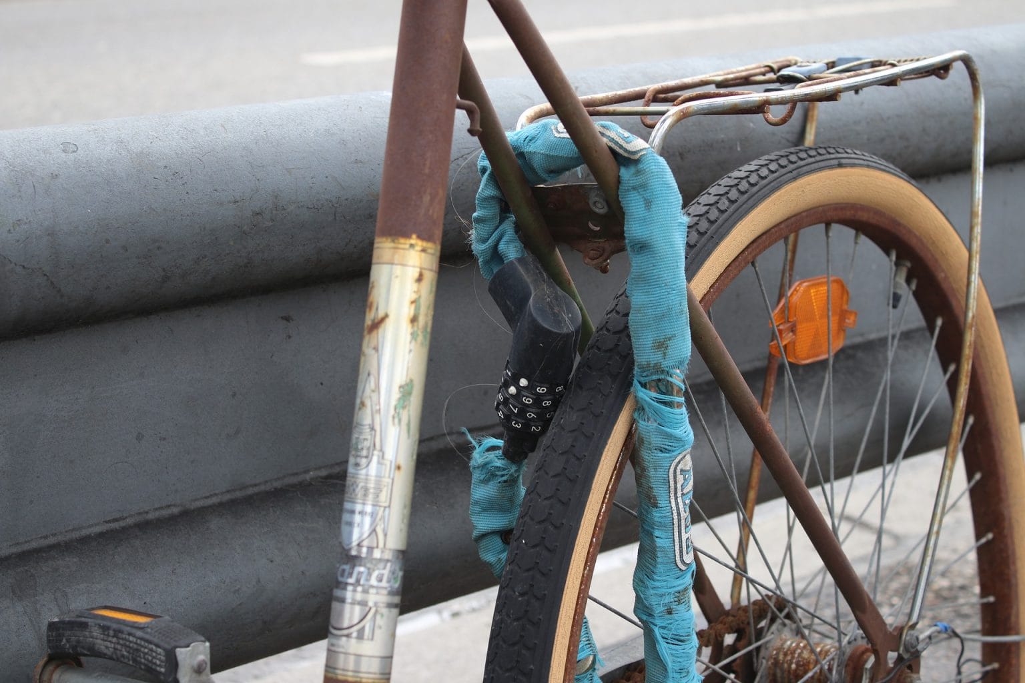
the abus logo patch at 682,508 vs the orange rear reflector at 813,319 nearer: abus logo patch
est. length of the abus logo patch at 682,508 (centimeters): 6
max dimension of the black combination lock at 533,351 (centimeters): 11
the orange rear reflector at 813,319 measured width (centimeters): 5
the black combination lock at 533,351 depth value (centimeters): 91
